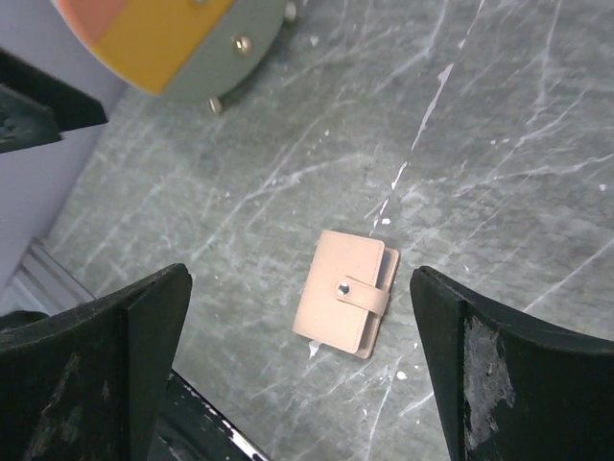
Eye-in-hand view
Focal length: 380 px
Please tell me the depth of the spot at (81, 372) as seen from the camera. Answer in millimetres.
From where the picture was taken, the spot at (81, 372) is about 80 millimetres away.
Give the depth of the spot at (302, 101) relative to the camera. Answer in millimetres.
The distance from the camera to the spot at (302, 101) is 456 millimetres.
Does the spot at (482, 426) fall at a range of less than 60 millimetres from the camera? (Y/N)
N.
the spot at (46, 134) further from lens than the spot at (558, 26)
(Y/N)
N.
What's the distance from my viewpoint to the spot at (277, 122) (millimetres)?
The spot at (277, 122) sits 464 millimetres from the camera.
Checking: how far is the spot at (482, 426) from the spot at (277, 122) (millimetres)?
The real-world distance between the spot at (482, 426) and the spot at (277, 122) is approximately 424 millimetres.
Any idea how far the spot at (447, 205) is from the spot at (558, 26) (millimetres)?
The vector from the spot at (447, 205) to the spot at (558, 26) has a length of 196 millimetres.
